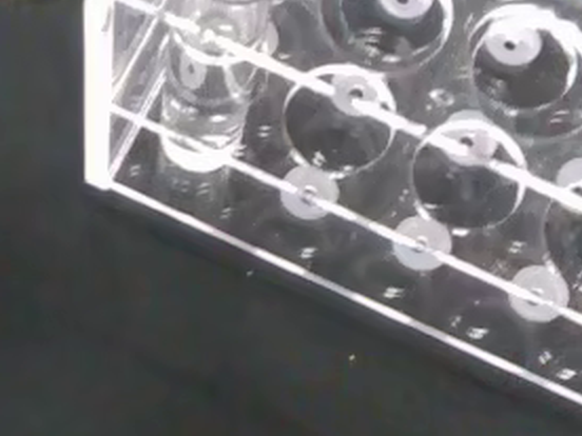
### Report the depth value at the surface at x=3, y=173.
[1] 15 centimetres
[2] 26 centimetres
2

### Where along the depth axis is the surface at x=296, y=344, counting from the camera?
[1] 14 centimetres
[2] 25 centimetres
2

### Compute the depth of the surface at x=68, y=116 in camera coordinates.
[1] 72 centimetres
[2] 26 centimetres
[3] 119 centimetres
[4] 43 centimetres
2

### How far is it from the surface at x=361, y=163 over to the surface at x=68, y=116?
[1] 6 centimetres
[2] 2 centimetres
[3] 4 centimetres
1

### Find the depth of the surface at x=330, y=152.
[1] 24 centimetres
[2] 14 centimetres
1

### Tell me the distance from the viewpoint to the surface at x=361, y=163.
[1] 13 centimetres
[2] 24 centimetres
2

